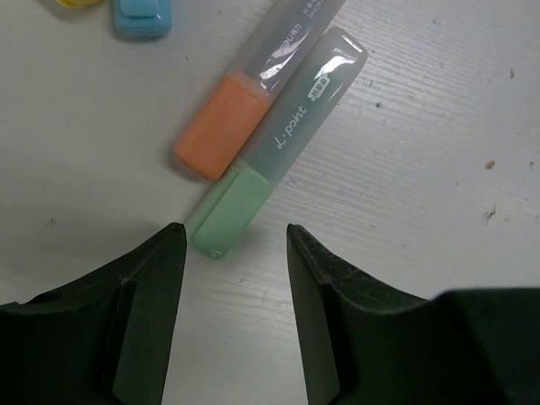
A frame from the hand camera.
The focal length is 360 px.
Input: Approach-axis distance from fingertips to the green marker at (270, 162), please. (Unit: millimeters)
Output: ~28 mm.
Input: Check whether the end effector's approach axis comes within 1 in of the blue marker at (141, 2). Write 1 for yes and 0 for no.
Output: 0
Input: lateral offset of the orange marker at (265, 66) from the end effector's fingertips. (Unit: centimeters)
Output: 1.3 cm to the right.
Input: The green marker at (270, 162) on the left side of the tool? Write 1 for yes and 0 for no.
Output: 0
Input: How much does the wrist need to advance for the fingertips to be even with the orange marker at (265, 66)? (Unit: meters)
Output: ~0.055 m.
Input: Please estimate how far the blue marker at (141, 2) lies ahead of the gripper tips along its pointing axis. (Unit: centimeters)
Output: ~6.5 cm.
